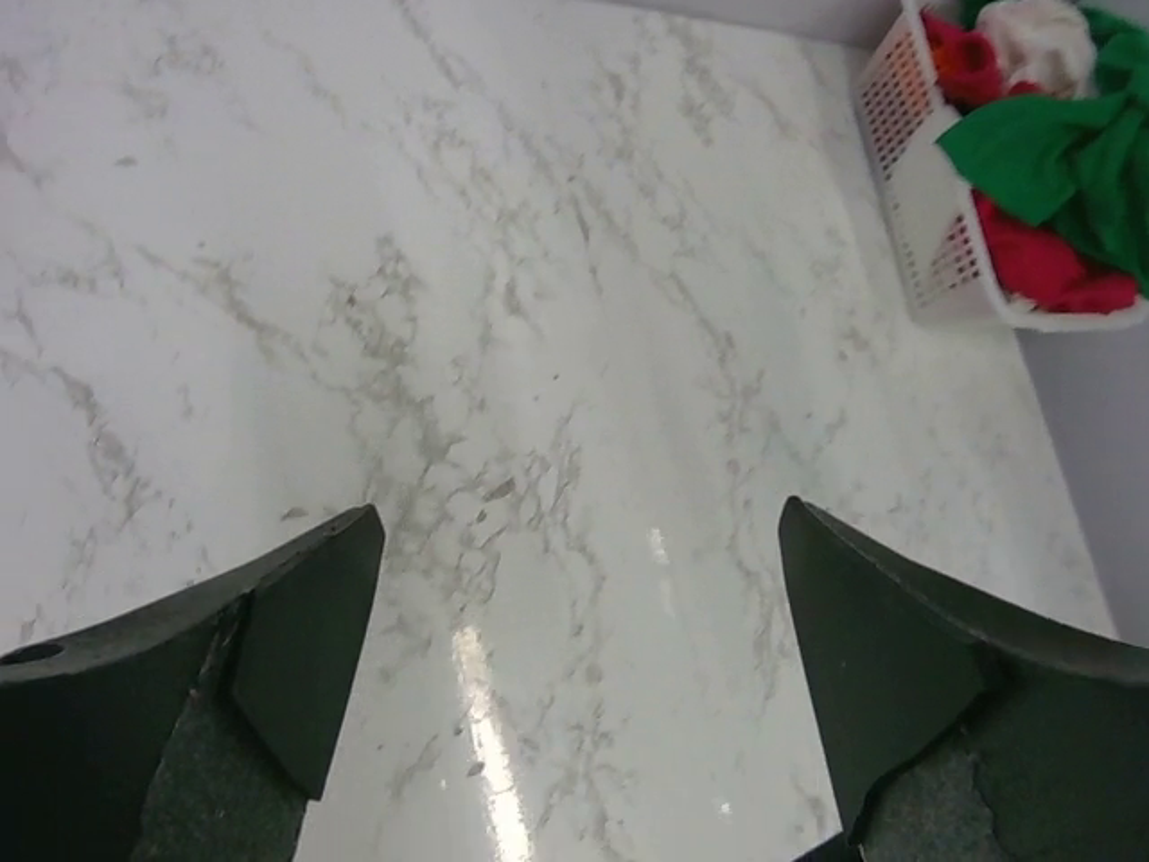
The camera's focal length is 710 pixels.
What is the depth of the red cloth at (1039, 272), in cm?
61.6
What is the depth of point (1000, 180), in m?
0.59
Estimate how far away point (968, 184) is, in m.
0.60
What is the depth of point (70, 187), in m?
0.39
